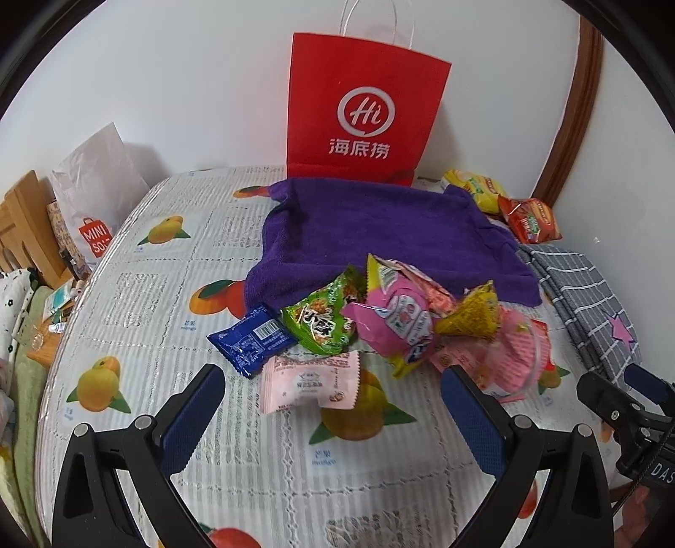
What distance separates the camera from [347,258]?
0.305 metres

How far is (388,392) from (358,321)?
0.243 feet

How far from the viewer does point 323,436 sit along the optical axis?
0.173 meters

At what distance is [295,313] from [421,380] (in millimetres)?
131

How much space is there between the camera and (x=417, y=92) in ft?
0.913

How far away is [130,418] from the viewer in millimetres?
152

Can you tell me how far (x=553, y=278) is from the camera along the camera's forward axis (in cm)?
30.1

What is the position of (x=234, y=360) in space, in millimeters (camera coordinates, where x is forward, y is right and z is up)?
(199, -82, -56)

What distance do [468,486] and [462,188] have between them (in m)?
0.500

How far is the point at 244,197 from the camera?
39.0 centimetres

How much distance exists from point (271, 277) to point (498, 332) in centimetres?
21.2

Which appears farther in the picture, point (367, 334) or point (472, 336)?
point (472, 336)

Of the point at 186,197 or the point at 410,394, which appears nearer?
the point at 410,394

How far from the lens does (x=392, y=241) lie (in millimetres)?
339

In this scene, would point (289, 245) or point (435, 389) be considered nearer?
point (435, 389)

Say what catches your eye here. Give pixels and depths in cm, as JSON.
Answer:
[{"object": "pink pouch", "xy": [396, 321], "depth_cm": 17.2}, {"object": "red paper bag", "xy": [362, 114], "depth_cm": 31.2}, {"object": "green packet", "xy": [325, 321], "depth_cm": 22.1}, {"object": "blue packet", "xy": [249, 339], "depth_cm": 20.6}, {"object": "yellow packet", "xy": [470, 316], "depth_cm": 21.0}, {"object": "pale pink packet", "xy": [310, 382], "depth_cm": 18.4}]

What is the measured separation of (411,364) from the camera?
18.6 cm

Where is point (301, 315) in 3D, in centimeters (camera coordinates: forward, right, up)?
(23.0, -2.8, -2.0)
